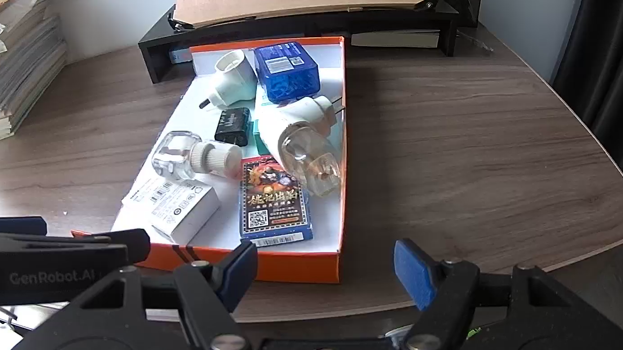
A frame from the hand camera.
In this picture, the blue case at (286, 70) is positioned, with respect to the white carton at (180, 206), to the right.
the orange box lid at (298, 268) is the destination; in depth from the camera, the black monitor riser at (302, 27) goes closer
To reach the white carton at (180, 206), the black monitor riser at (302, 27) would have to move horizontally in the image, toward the left.
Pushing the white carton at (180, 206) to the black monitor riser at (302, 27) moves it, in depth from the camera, farther
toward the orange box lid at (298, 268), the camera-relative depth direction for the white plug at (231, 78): closer
